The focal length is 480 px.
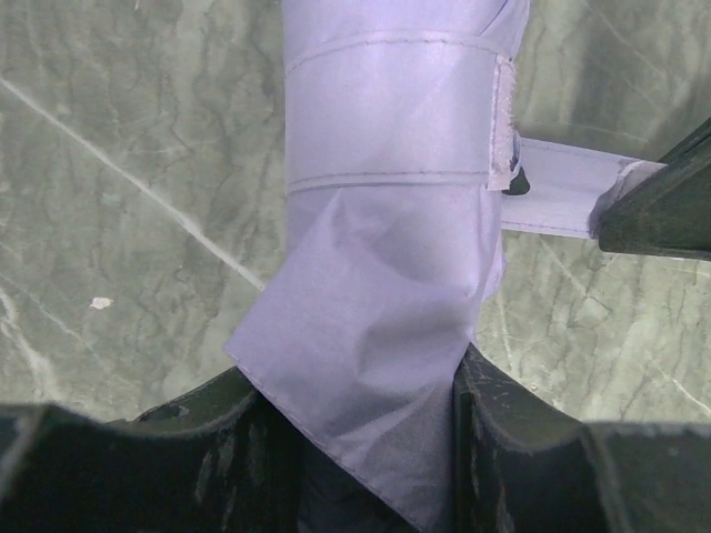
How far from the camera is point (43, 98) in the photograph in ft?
0.452

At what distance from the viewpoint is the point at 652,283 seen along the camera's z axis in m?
0.167

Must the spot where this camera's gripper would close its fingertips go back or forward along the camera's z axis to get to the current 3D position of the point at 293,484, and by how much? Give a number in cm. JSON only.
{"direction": "back", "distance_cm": 4.7}

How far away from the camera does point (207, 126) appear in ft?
0.470

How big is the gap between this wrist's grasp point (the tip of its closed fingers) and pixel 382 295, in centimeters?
5.7

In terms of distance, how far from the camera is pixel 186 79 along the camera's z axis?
0.462 feet

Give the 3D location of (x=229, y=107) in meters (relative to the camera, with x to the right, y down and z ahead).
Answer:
(-0.036, -0.046, 0.143)

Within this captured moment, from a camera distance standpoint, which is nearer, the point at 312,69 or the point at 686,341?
the point at 312,69

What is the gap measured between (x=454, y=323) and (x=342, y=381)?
28 millimetres

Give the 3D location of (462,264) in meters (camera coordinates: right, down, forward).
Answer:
(0.023, 0.000, 0.100)

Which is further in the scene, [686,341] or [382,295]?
[686,341]

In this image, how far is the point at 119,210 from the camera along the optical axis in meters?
0.144

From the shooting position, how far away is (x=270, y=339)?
0.293ft

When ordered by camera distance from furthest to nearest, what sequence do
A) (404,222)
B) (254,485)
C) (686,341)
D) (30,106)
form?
(686,341) > (30,106) > (404,222) > (254,485)

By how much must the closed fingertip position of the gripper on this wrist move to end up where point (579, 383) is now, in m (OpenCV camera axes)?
(0.075, 0.025, 0.020)

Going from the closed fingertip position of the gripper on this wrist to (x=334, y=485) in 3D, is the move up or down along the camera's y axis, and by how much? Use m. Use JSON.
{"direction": "down", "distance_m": 0.030}

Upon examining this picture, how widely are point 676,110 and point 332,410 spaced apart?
0.160 metres

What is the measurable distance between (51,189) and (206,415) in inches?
3.94

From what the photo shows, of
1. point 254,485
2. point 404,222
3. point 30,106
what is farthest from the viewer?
point 30,106

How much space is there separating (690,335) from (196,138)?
0.617ft

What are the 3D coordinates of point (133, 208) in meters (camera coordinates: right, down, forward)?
(-0.063, -0.017, 0.144)

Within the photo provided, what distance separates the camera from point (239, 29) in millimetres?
141

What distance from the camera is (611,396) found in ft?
0.563

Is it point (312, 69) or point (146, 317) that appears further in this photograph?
point (146, 317)

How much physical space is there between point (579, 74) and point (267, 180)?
10.8cm

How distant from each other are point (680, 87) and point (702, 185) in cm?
5.9

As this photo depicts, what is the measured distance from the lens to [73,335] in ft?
0.484
